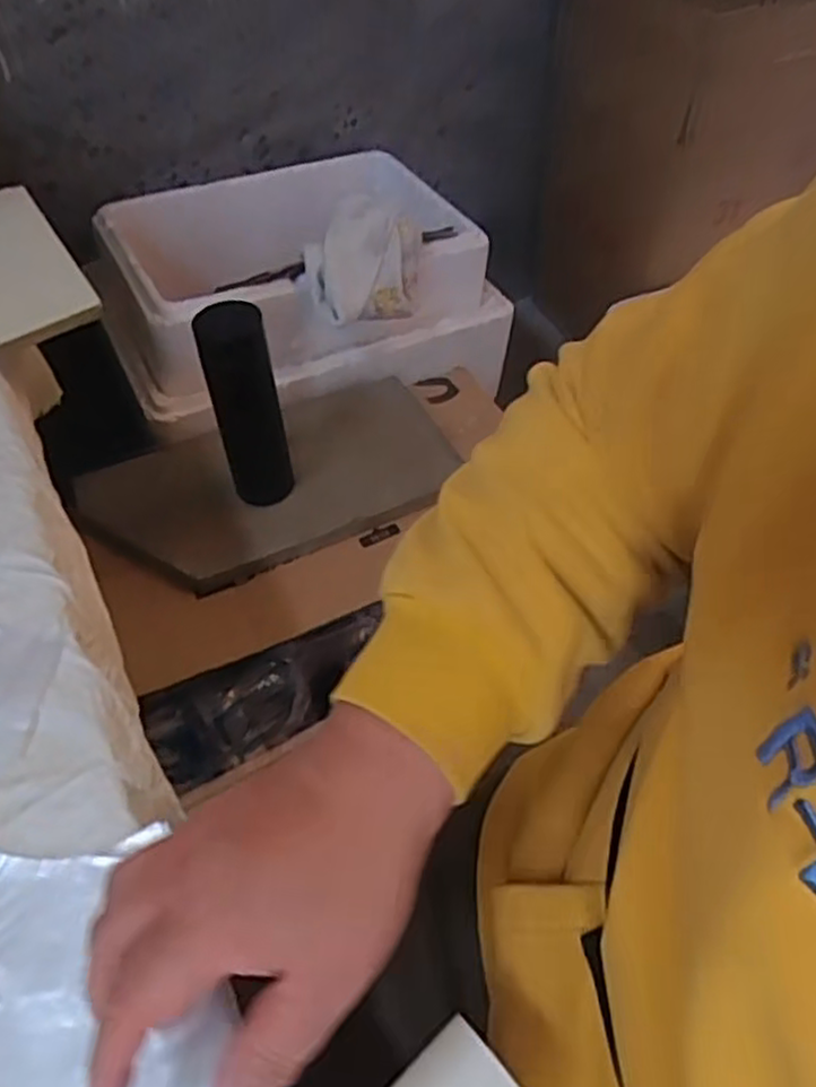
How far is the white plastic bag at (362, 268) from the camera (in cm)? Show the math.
Opposite edges: (363, 195), (363, 321)
Actual size ≈ 14.8 cm
Size in pixels = 321 − 195 = 126 px
Focal length ≈ 780 px
Distance = focal length × actual size / size in pixels = 780 × 14.8 / 126 = 91.6 cm
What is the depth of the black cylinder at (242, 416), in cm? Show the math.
Opposite edges: (221, 301), (272, 505)
Actual size ≈ 20.7 cm
Size in pixels = √((272 − 221)² + (505 − 301)²) = 210 px
Distance = focal length × actual size / size in pixels = 780 × 20.7 / 210 = 76.9 cm
